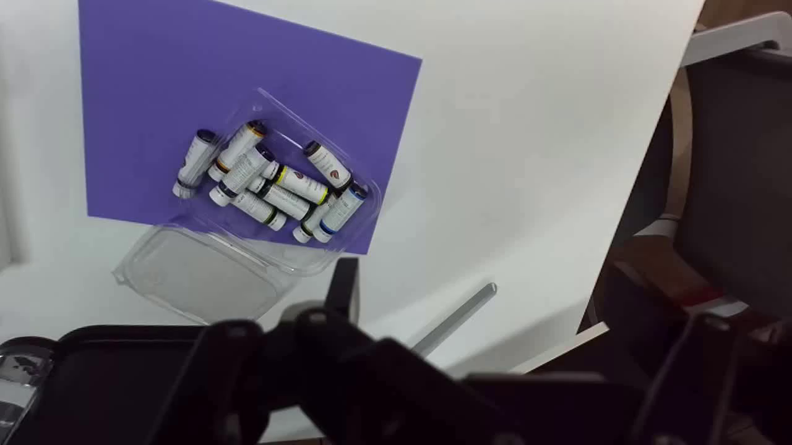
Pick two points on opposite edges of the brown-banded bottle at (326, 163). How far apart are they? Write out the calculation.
Real span ≈ 6.2 cm
Edge pixels: (308, 145), (347, 185)
Span in the image = √((347 − 308)² + (185 − 145)²) = 56 px
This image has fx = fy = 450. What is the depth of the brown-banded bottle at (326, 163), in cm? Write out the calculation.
Depth = focal length × real span / span in the image = 450 × 6.2 / 56 = 49.8 cm
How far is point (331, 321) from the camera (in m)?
0.114
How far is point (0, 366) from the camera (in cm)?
56.8
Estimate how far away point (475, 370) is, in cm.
77.4
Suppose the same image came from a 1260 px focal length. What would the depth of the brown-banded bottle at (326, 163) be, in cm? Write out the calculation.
Depth = focal length × real span / span in the image = 1260 × 6.2 / 56 = 139.5 cm
